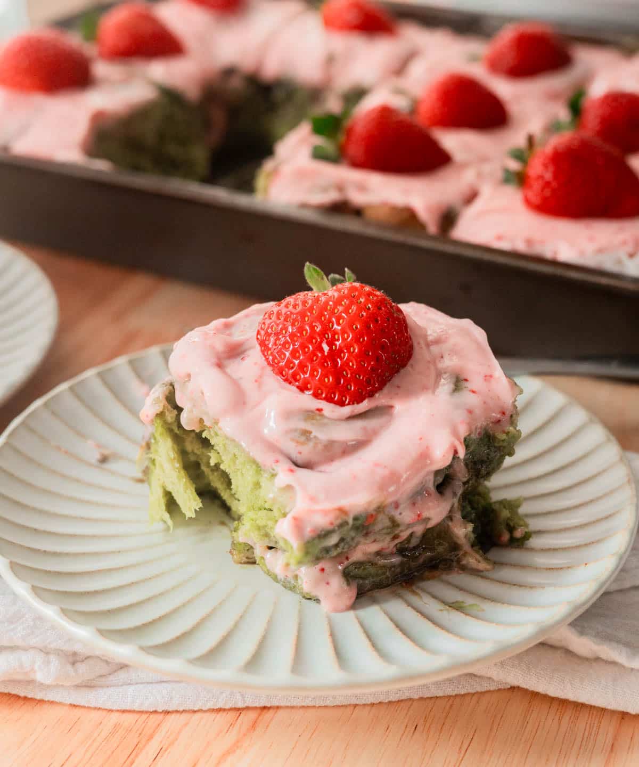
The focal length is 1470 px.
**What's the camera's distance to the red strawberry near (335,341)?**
334 mm

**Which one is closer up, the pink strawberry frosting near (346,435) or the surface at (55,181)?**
The pink strawberry frosting near (346,435)

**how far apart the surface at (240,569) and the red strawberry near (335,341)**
59 mm

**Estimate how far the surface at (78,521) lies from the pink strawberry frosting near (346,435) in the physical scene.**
75 mm

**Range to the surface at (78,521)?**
358 mm

